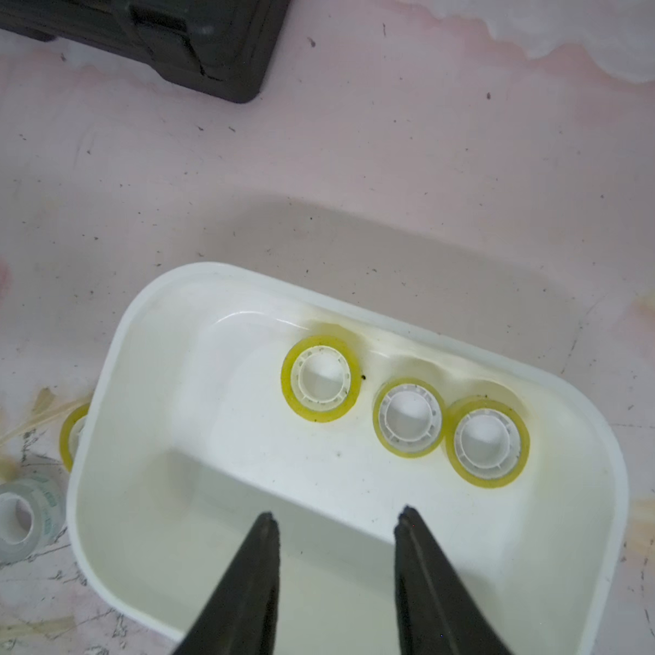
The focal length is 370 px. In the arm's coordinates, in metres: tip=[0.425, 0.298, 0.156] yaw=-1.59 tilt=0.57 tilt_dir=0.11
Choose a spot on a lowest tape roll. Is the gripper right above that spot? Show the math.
Lowest tape roll: pixel (23, 508)
Where the gripper would land: (352, 432)
Offset right in the image ≈ -0.226 m
Offset up in the image ≈ -0.053 m
Image right, in the arm's axes = (cos(yaw), sin(yaw)) = (cos(-1.59), sin(-1.59)) = (-0.019, -1.000)
Image up, in the arm's axes = (-sin(yaw), cos(yaw)) = (1.000, -0.019)
Move = offset right · image right + offset up · image up = -0.226 · (-0.019, -1.000) + (-0.053) · (1.000, -0.019) = (-0.049, 0.227) m
New position = tip + move = (0.425, 0.298) + (-0.049, 0.227) = (0.376, 0.525) m
Length of the move = √((-0.049)² + 0.227²) = 0.232 m
Lined up (within 0.02 m)? 0.232 ≥ 0.02, so no
